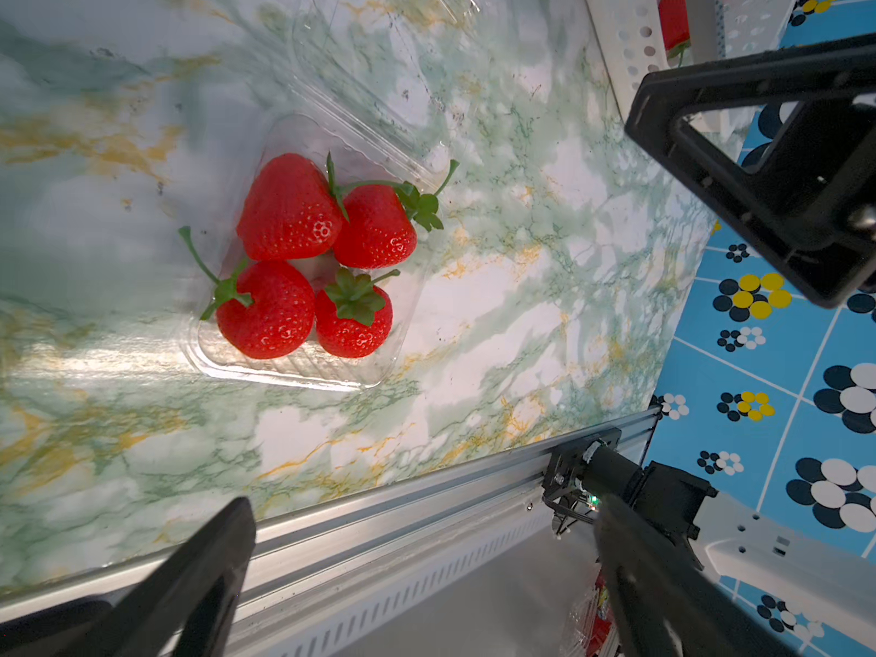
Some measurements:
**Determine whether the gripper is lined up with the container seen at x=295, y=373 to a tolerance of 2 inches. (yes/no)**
no

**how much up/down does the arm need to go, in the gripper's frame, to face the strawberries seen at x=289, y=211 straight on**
2.1 inches up

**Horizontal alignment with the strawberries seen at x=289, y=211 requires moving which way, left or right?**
left

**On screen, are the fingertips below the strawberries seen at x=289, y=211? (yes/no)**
yes

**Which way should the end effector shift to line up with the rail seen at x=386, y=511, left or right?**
left

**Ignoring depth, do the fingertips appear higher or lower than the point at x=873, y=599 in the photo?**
higher

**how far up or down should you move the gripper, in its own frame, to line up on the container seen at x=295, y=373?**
1.2 inches down

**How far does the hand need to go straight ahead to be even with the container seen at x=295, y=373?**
4.0 inches

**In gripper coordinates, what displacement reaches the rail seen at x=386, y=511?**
0.9 inches left, then 6.6 inches down, then 4.9 inches forward

